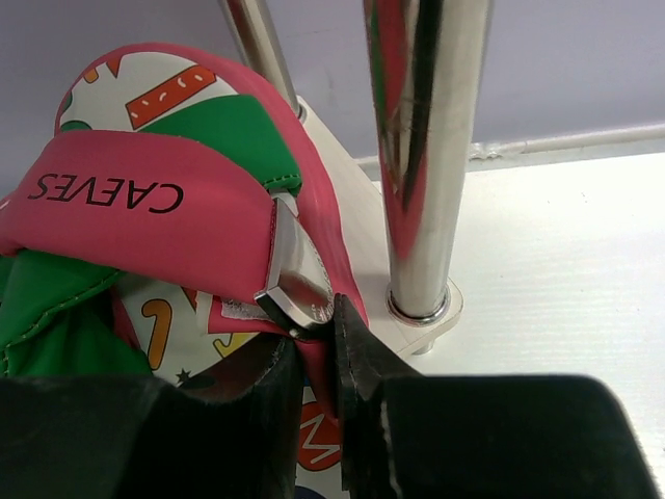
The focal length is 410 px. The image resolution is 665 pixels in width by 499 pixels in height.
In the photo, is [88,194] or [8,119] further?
[8,119]

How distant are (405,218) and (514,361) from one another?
0.154 metres

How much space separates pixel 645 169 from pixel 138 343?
0.338 meters

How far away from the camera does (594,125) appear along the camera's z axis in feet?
1.034

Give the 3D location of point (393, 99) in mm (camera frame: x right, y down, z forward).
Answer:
(14, -36, 96)

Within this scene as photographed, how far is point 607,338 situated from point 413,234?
174mm

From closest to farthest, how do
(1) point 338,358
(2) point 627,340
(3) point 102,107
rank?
(1) point 338,358 → (3) point 102,107 → (2) point 627,340

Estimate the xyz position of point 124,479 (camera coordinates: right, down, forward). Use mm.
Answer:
(-16, 17, 30)

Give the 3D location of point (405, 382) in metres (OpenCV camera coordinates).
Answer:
(0.006, 0.011, 0.034)

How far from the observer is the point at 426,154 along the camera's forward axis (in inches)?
4.15

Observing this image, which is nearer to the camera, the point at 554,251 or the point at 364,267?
the point at 364,267

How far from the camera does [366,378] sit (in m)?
0.075

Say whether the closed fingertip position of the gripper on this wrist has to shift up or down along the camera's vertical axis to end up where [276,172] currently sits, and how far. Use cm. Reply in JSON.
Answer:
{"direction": "up", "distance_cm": 4.6}

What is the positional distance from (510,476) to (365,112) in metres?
0.296

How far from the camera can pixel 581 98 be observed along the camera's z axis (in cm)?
29.6

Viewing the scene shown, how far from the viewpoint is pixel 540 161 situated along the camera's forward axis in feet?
1.021

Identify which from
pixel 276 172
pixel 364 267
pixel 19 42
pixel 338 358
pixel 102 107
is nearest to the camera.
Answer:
pixel 338 358

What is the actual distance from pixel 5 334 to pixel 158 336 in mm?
39

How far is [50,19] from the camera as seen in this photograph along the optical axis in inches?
10.14

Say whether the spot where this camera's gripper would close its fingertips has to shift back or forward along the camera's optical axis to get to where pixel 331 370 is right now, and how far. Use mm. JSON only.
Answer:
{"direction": "back", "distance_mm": 34}

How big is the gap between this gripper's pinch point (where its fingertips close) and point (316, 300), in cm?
3.8

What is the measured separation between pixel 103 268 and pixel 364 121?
0.773 feet

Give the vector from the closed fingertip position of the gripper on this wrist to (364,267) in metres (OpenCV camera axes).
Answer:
(0.021, -0.011, 0.066)

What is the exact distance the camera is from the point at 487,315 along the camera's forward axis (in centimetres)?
25.9

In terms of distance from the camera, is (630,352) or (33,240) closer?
(33,240)

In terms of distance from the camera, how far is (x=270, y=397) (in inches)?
2.72

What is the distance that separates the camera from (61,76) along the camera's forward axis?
289 mm
